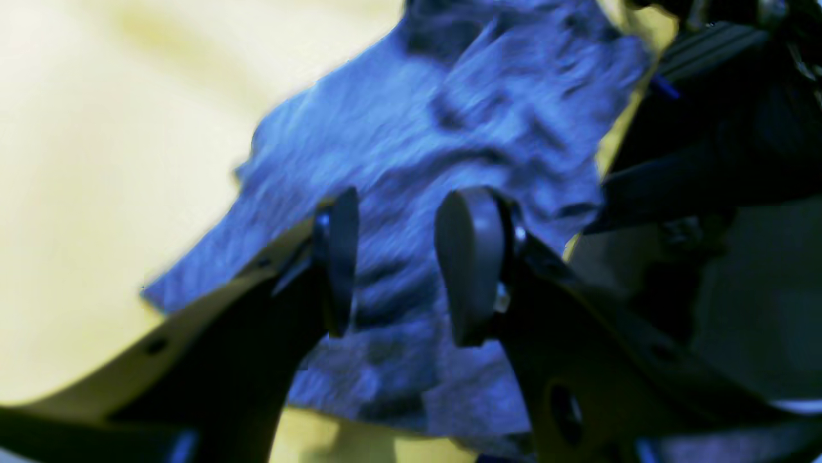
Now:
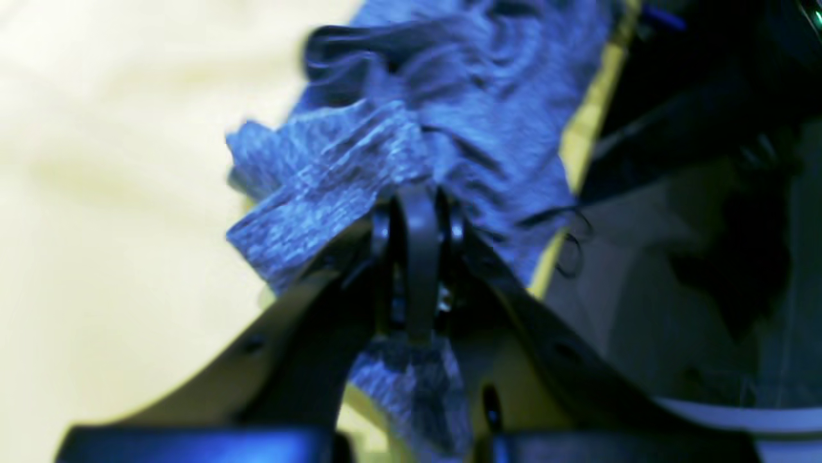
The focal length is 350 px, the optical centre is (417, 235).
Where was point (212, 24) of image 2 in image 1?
out of view
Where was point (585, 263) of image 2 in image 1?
hidden
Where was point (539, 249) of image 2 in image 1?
[563, 240]
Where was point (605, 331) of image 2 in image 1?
hidden
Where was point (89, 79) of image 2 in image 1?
out of view
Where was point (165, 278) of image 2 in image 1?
[235, 167]
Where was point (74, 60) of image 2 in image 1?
out of view
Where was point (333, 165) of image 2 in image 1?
moved
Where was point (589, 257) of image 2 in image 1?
hidden
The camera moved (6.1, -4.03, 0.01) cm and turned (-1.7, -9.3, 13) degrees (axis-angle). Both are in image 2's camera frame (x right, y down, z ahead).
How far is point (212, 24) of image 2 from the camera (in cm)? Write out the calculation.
Match in image 1: out of view, so can't triangulate
Depth ≈ 20.4 cm
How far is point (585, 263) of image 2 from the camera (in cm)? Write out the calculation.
Match in image 1: hidden, so can't triangulate
Depth ≈ 121.1 cm
